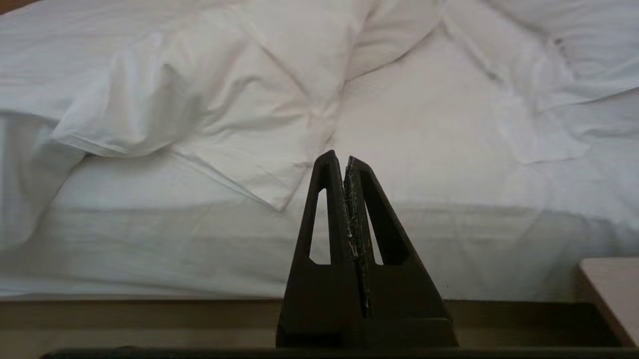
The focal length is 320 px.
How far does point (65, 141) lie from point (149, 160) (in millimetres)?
125

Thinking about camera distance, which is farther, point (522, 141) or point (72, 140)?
point (522, 141)

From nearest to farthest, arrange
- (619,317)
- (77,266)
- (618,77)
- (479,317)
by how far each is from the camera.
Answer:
(619,317)
(618,77)
(77,266)
(479,317)

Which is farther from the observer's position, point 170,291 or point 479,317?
point 479,317

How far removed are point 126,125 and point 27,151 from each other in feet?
0.441

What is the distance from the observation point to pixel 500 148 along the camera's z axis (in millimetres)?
509

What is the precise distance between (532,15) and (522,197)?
0.433 m

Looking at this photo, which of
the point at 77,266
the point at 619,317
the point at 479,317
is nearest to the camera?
the point at 619,317

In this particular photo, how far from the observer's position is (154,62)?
0.468 metres

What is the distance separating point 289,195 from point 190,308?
631 mm

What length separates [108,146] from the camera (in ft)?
1.437

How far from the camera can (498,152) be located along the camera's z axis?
1.650 ft

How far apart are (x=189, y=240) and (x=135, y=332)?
0.551 metres

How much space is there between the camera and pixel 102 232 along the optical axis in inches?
20.36

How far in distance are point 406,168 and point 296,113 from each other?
193 millimetres

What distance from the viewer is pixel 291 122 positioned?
513 mm

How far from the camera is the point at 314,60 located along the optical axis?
0.554 metres

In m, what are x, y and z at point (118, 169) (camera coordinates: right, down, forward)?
(-0.324, -0.018, 0.514)

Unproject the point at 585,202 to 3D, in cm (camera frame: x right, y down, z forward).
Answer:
(38.5, 3.2, 46.4)

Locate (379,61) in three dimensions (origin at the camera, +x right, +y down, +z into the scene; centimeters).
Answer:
(13.7, -28.0, 75.1)

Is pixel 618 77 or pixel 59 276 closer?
pixel 618 77

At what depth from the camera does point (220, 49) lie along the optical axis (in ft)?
1.667

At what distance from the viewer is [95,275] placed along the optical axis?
0.566m
